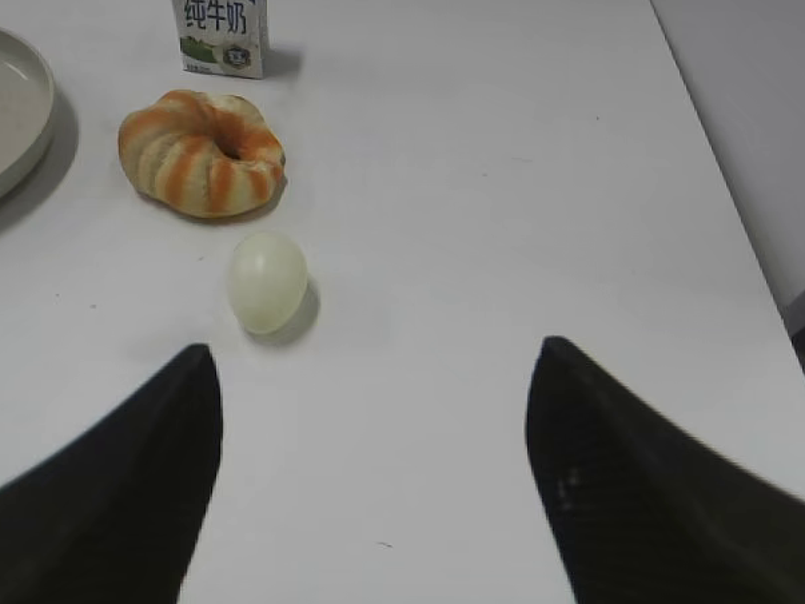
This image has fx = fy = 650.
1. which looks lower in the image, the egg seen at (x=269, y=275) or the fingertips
The fingertips.
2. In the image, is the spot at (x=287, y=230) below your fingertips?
No.
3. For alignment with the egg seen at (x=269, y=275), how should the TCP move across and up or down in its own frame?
Left by 2.2in, down by 3.2in.
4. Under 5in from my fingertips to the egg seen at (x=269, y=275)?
No.
